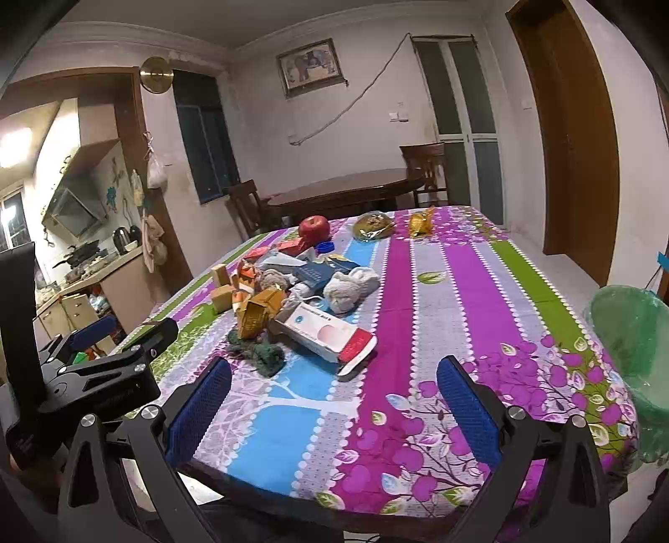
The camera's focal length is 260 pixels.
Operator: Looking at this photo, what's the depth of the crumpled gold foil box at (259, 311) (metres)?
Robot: I'd say 0.285 m.
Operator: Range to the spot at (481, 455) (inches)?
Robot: 2.4 in or so.
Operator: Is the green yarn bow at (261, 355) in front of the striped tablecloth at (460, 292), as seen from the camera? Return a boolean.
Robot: true
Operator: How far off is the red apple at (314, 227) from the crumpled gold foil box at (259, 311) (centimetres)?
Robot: That's roughly 36.7 cm.
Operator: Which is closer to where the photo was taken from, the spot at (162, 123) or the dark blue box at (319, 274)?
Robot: The dark blue box at (319, 274), by the look of it.
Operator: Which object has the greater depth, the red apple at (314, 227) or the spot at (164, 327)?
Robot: I'd go with the red apple at (314, 227).
